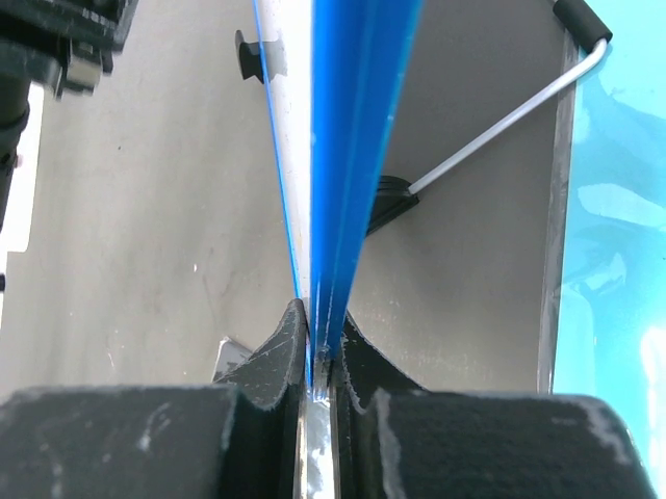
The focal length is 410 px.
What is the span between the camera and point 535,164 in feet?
0.596

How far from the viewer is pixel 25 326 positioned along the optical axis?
622 mm

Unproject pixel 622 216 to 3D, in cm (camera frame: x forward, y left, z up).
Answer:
(16.0, -11.5, 1.4)

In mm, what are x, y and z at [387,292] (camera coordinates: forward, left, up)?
(226, -30, -22)

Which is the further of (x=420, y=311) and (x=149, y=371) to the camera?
(x=149, y=371)

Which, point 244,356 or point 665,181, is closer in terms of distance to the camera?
point 665,181

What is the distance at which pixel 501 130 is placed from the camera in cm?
19.2

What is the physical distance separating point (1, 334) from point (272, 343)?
832 mm

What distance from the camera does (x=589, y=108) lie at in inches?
6.64

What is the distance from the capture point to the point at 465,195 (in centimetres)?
20.1

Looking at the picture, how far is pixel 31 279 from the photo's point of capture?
2.027 ft

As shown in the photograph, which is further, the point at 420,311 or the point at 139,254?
the point at 139,254

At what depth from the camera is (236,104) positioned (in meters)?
0.321

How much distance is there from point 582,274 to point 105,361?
45.6cm

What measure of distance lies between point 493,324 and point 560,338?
1.10 inches

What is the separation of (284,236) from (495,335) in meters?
0.150

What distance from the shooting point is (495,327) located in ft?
0.618
